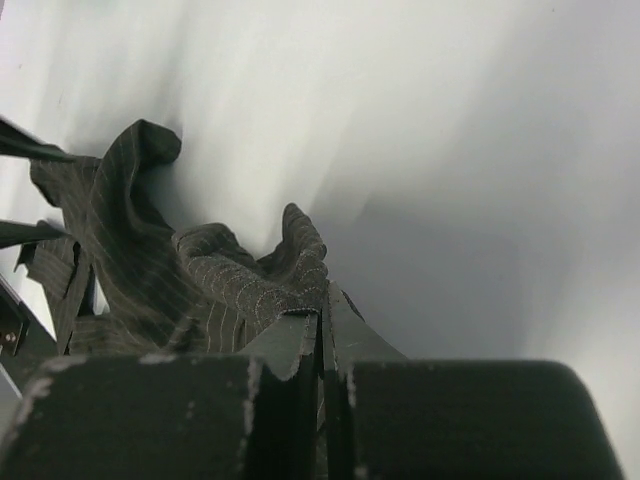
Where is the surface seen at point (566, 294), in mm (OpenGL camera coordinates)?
(166, -42, -270)

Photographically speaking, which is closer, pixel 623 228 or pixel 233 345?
pixel 623 228

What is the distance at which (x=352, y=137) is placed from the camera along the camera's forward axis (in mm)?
352

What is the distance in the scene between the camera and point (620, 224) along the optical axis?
10.18 inches

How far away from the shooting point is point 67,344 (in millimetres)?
514

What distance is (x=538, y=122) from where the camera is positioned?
284 mm

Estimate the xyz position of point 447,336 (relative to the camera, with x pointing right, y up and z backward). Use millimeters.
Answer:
(94, -80, -305)

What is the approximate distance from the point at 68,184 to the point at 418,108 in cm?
41.5

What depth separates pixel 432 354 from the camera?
30.9 centimetres

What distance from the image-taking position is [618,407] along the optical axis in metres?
0.256

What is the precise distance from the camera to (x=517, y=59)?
0.293 meters

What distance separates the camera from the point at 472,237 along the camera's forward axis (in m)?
0.300

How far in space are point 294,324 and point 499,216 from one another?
0.785ft

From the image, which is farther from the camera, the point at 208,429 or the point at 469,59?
the point at 469,59

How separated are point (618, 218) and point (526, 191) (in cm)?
5.9

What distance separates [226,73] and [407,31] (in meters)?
0.198

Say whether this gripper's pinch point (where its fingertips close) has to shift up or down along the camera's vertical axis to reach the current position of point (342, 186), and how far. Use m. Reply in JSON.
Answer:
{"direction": "up", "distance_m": 0.059}

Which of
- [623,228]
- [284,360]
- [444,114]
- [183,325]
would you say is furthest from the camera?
[183,325]

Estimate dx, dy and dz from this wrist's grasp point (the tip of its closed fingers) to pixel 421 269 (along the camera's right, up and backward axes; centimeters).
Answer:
(7.8, -1.2, -16.7)

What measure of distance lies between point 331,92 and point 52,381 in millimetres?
361

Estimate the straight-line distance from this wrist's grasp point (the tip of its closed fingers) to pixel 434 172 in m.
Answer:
0.200

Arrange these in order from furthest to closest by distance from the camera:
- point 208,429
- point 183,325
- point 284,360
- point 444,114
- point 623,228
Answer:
1. point 183,325
2. point 444,114
3. point 623,228
4. point 284,360
5. point 208,429

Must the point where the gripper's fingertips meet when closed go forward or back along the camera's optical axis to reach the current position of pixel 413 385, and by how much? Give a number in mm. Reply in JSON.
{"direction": "back", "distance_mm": 115}

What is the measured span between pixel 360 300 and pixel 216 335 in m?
0.142

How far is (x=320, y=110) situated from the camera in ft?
1.211

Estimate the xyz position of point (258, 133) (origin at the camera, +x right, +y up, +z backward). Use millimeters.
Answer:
(-69, 102, -402)

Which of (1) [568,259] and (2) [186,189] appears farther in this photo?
(2) [186,189]
